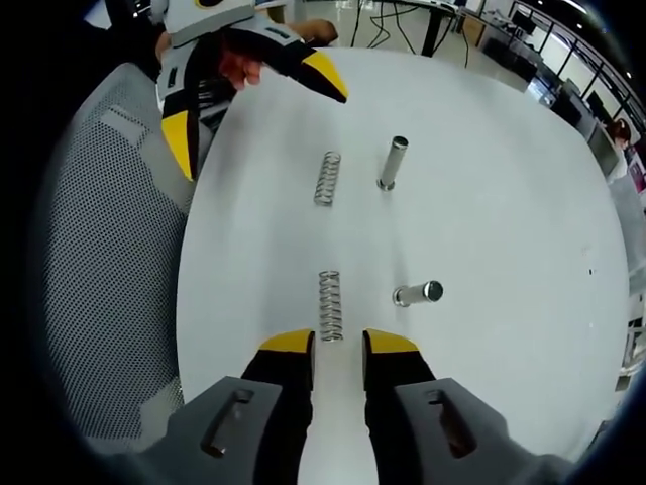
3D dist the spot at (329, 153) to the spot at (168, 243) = 19.5 cm
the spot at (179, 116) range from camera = 9.2 cm
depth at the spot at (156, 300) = 15.9 cm
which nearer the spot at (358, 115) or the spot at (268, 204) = the spot at (268, 204)
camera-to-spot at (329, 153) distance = 18.9 cm
